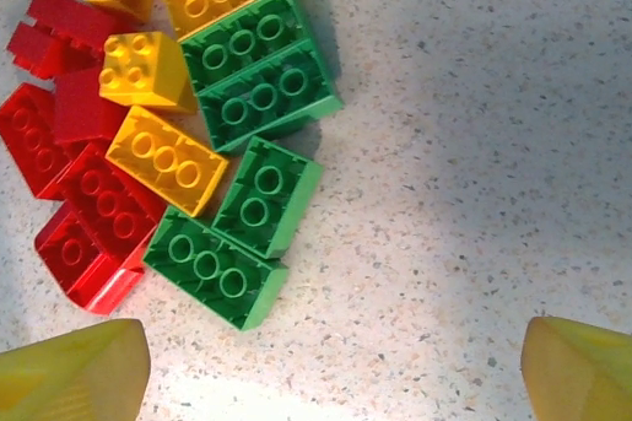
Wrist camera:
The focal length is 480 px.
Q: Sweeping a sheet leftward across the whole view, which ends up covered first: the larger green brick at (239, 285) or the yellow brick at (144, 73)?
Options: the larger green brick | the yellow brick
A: the larger green brick
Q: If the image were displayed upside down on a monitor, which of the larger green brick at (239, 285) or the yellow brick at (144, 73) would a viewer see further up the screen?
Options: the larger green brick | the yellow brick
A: the larger green brick
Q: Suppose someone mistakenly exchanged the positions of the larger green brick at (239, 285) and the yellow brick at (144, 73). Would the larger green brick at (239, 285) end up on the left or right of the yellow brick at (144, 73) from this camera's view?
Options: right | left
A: left
